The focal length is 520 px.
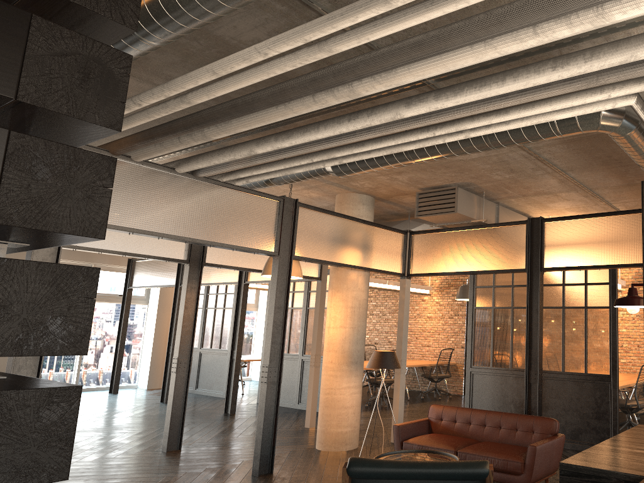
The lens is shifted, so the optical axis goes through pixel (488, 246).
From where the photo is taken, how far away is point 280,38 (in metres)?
2.47

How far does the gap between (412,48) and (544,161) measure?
2839 mm

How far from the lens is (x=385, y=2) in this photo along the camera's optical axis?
214 centimetres

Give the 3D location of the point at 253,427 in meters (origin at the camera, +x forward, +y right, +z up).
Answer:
(7.41, -3.32, -2.56)

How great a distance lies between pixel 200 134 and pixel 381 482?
270 centimetres

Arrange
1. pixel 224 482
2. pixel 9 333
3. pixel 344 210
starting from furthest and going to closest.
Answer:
pixel 344 210
pixel 224 482
pixel 9 333

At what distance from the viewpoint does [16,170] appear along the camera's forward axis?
5.22 ft

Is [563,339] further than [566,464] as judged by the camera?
Yes

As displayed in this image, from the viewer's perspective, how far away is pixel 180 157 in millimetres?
5375

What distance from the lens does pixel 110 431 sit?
689cm

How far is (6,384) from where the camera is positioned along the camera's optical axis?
1.67 meters

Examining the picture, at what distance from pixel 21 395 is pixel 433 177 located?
449cm

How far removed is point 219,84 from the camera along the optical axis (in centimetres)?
295

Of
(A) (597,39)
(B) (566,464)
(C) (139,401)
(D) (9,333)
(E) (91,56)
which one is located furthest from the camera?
(C) (139,401)

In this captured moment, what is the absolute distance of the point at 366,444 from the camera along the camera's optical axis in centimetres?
647

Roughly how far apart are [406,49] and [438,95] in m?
0.53

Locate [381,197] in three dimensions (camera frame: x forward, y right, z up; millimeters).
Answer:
(6753, -1377, 640)

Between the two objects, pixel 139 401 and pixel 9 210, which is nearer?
pixel 9 210

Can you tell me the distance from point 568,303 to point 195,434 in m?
5.13

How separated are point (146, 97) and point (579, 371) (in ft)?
17.6

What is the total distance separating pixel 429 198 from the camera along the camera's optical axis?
244 inches

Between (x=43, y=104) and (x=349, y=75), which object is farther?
(x=349, y=75)

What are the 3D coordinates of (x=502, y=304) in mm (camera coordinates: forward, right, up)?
(7382, 213, -817)
